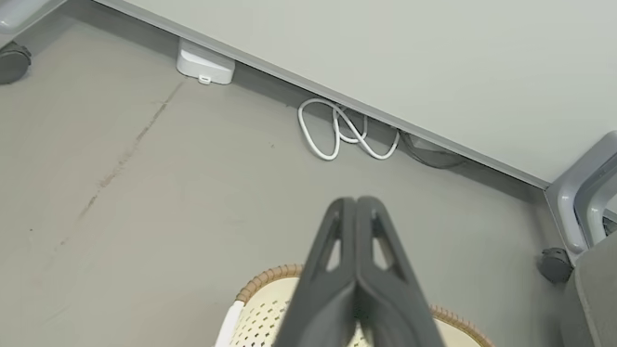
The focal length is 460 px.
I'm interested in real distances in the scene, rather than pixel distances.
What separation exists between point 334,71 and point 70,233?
44.9 centimetres

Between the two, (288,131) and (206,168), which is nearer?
(206,168)

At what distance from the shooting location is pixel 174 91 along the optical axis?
759 millimetres

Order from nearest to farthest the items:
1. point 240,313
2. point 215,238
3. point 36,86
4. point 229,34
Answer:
point 240,313, point 215,238, point 36,86, point 229,34

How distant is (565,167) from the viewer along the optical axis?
819 millimetres

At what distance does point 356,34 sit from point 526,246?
1.651 feet

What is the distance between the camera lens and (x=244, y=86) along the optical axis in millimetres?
829

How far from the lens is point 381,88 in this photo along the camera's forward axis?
76.9cm

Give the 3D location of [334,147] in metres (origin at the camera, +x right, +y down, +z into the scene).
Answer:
(0.050, -0.045, 0.804)

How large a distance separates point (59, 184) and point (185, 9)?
32.6 cm

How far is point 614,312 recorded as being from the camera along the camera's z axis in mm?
535

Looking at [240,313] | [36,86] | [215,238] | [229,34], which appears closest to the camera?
[240,313]

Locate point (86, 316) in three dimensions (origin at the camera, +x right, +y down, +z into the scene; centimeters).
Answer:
(-22.6, 14.9, 49.4)

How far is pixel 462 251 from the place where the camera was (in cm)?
74.4

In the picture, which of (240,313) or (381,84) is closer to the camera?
(240,313)

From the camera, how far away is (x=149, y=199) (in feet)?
2.01

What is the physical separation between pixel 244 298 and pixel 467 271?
466mm

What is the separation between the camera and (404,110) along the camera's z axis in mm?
791

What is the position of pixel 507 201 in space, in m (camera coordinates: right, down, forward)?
(0.411, 0.059, 0.886)

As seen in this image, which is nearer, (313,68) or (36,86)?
(36,86)

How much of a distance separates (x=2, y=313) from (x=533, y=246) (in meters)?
0.81

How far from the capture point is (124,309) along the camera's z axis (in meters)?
0.51

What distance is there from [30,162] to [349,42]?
18.35 inches
